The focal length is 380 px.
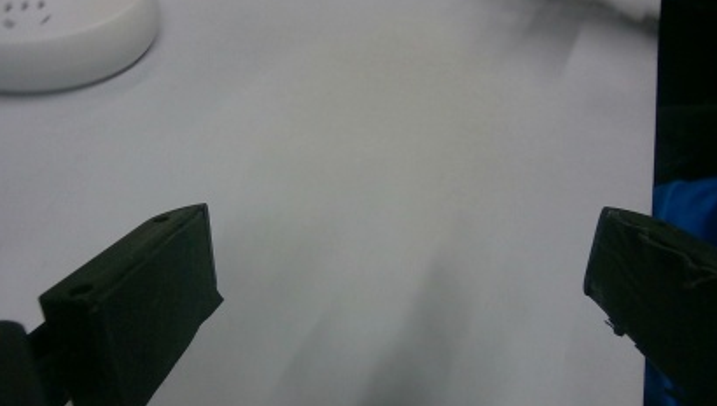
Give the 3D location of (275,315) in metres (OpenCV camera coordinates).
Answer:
(-0.032, 0.043, 0.145)

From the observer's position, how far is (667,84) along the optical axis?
1.088ft

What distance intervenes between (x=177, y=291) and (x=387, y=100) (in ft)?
0.61

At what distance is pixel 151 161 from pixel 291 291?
0.304ft

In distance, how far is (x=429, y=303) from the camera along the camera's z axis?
0.16 m

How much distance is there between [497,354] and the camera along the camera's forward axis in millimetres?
149

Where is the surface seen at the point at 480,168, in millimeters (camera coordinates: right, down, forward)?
(67, -19, 209)

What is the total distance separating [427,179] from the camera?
0.652ft

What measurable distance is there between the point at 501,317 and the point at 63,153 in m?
0.21

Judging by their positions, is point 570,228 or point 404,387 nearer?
point 404,387

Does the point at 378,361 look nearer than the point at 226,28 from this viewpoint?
Yes

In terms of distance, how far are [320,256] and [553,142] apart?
16.5cm

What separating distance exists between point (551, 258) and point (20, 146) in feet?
0.82

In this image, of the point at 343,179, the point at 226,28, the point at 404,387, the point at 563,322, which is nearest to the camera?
the point at 404,387

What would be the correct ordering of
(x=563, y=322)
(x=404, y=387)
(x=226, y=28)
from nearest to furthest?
(x=404, y=387)
(x=563, y=322)
(x=226, y=28)

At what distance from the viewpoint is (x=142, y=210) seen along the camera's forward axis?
0.16 m

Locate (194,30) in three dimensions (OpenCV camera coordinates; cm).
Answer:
(-10.5, -11.1, 24.5)

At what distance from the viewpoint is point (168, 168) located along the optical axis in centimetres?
17.8

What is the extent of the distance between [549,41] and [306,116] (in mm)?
229

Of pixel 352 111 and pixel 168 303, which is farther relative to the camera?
pixel 352 111

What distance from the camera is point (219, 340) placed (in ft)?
0.45

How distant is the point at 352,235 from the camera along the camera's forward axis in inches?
6.76

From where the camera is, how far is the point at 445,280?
0.541 feet
